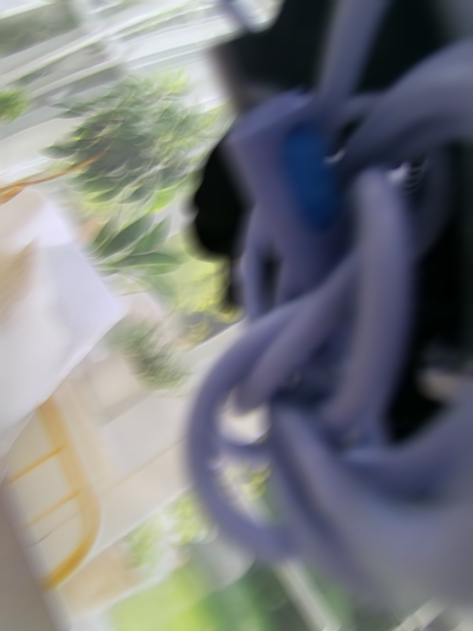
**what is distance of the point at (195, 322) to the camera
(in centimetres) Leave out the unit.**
46.4

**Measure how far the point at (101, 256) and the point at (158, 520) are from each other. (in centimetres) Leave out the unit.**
34.3

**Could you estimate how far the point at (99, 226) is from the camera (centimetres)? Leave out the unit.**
52.6

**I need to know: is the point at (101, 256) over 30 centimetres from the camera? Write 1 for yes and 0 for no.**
1

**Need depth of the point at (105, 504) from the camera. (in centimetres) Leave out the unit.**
38.3

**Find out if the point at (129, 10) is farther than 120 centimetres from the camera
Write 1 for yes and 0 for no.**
0

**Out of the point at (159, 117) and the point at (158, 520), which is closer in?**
point at (158, 520)

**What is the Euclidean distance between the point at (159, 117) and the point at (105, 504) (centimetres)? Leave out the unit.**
61.6

